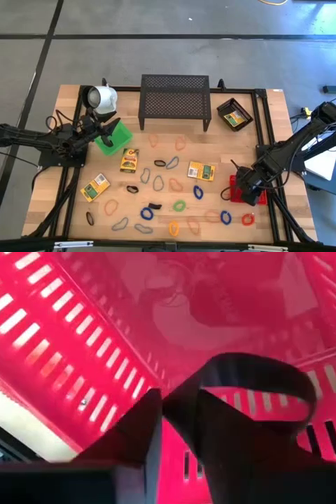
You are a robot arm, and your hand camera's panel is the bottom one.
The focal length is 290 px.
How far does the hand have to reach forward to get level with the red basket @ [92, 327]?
About 0.033 m, forward only.
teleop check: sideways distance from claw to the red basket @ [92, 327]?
About 0.039 m left, I think.
